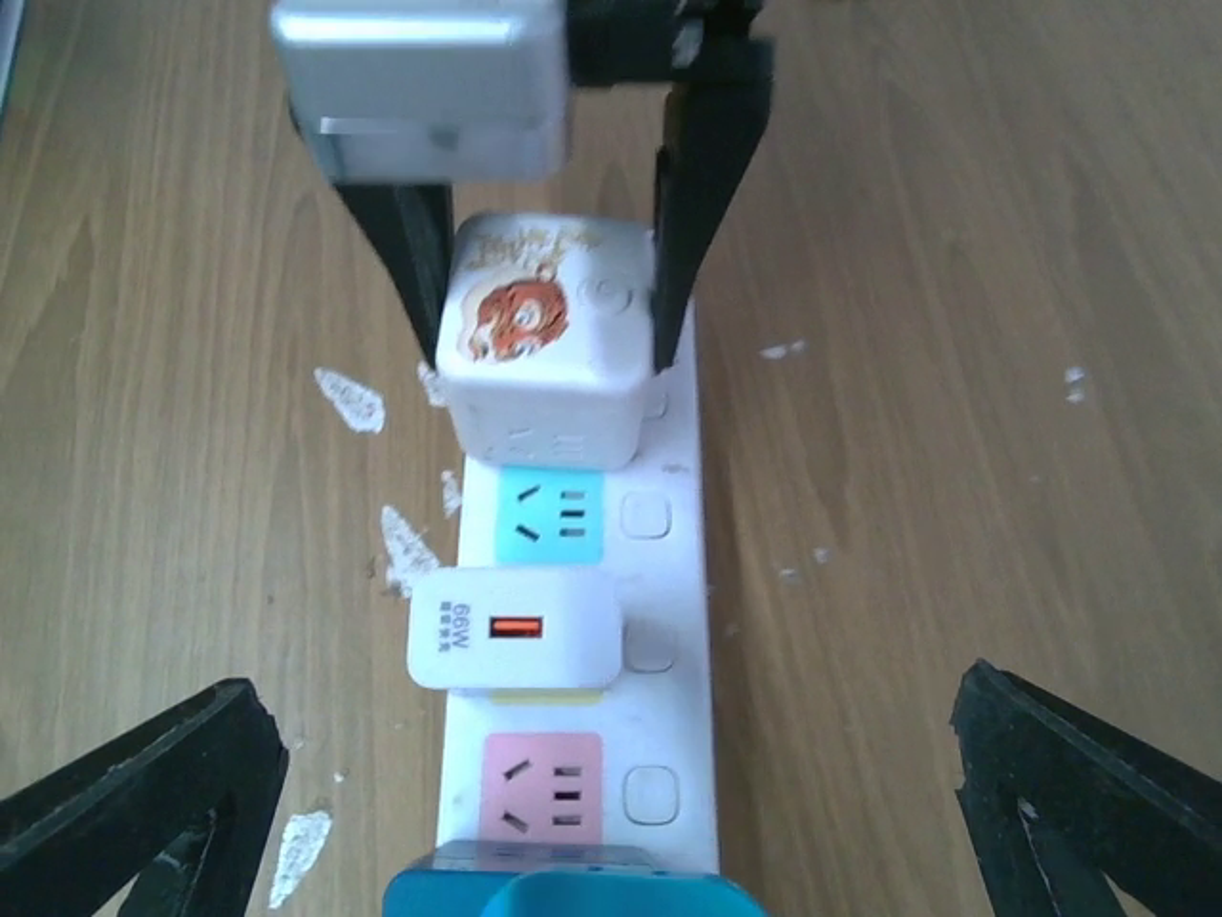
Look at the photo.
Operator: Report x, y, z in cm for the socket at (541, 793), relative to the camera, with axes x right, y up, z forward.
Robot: -2.0, -9.3, 20.8
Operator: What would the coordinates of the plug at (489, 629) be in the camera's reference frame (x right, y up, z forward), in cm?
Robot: -2.9, -4.0, 17.7
